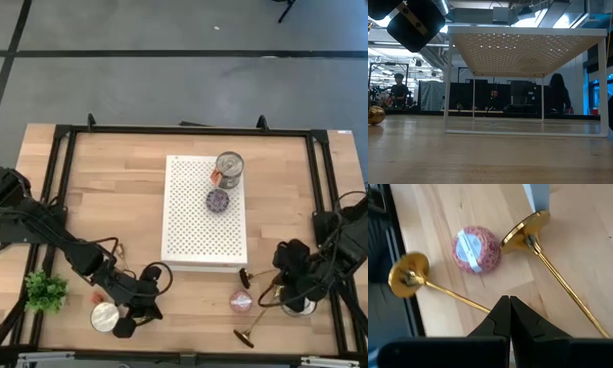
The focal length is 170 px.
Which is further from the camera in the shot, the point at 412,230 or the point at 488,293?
the point at 412,230

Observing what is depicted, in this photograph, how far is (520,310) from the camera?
8.2 cm

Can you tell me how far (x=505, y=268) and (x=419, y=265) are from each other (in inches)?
4.54

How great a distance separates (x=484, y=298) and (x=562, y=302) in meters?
0.098

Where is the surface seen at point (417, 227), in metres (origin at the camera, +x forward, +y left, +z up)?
(0.275, 0.120, 0.081)

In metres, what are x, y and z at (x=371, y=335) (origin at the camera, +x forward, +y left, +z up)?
(0.541, 0.382, -0.190)

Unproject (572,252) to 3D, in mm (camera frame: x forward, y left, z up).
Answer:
(191, -96, 27)

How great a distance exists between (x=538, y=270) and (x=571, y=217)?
7.2 cm

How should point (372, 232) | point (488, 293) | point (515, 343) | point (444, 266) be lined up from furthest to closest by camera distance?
1. point (372, 232)
2. point (444, 266)
3. point (488, 293)
4. point (515, 343)

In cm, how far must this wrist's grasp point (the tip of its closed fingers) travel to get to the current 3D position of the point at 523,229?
8.3

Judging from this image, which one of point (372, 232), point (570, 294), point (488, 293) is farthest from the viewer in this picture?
point (372, 232)

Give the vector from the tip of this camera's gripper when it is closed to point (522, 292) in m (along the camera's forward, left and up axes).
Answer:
(0.100, -0.027, -0.002)

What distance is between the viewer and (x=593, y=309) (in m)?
0.179

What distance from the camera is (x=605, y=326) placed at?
17.4 cm

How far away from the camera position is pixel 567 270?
0.191m

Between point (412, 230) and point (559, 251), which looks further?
point (412, 230)

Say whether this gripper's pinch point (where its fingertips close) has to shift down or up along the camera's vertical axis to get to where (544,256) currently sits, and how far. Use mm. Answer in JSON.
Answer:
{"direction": "up", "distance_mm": 41}

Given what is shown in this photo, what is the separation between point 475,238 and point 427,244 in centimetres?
11.3

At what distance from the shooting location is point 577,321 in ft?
0.603

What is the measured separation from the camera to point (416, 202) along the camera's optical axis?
280 mm

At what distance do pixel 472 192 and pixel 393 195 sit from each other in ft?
0.528

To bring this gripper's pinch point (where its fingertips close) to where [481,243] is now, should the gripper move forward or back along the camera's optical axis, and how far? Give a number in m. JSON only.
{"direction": "forward", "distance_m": 0.078}

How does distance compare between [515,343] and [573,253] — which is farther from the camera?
[573,253]

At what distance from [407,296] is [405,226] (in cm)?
13.4

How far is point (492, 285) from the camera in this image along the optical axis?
0.223 m

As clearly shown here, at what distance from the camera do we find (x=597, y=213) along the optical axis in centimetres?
18.4

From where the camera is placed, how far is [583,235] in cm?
18.8
